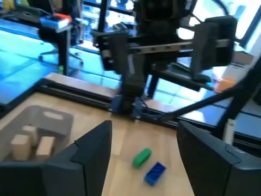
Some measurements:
How far does the grey tray at (58, 116) sit from the green brick at (141, 158)?
about 27.7 cm

Depth to the grey tray at (58, 116), please.
about 52.6 cm

Need depth of the spot at pixel (102, 105) from the camera.
about 70.7 cm

Does the camera see the spot at pixel (56, 151) at a greater distance than the spot at pixel (128, 137)?
nope

What's the depth to the spot at pixel (248, 19)?
about 311.7 cm

Work out whether the spot at pixel (4, 71) or the green brick at (141, 158) is the more distant one.
the spot at pixel (4, 71)

